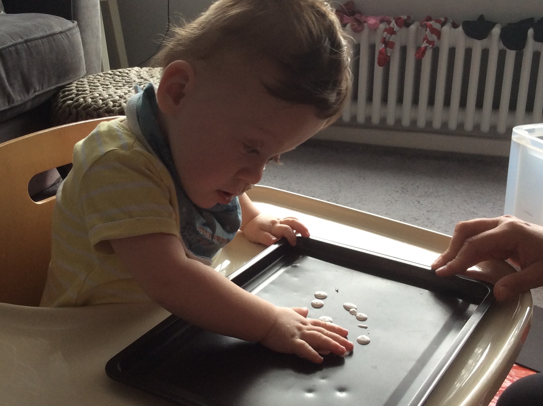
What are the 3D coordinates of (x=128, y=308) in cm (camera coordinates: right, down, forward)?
(-14, 11, 63)

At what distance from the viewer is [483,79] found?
2.43 metres

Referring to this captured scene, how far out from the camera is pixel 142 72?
1.82 m

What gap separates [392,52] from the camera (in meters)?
2.36

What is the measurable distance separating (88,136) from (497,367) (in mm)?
444

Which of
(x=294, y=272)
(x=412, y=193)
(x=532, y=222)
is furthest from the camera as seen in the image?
(x=412, y=193)

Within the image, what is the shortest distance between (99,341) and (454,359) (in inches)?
12.3

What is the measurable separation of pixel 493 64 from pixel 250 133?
189cm

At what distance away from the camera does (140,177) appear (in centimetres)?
61

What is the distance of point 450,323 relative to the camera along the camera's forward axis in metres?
0.61

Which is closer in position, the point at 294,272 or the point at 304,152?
the point at 294,272

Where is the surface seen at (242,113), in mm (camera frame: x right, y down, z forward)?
(-28, -85, 602)

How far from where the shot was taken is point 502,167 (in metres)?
2.36

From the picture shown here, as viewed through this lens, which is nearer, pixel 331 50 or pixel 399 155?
pixel 331 50

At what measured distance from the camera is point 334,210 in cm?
86

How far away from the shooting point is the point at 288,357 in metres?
0.54

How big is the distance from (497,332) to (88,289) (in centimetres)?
40

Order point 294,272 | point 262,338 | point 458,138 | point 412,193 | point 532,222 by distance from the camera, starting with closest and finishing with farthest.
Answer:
point 262,338
point 294,272
point 532,222
point 412,193
point 458,138

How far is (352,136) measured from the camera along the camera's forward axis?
2628mm

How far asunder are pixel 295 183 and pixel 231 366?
67.2 inches

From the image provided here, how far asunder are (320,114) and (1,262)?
1.27 ft

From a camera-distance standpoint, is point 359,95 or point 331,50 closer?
point 331,50

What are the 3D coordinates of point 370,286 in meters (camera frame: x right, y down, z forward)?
(0.10, 0.09, 0.66)
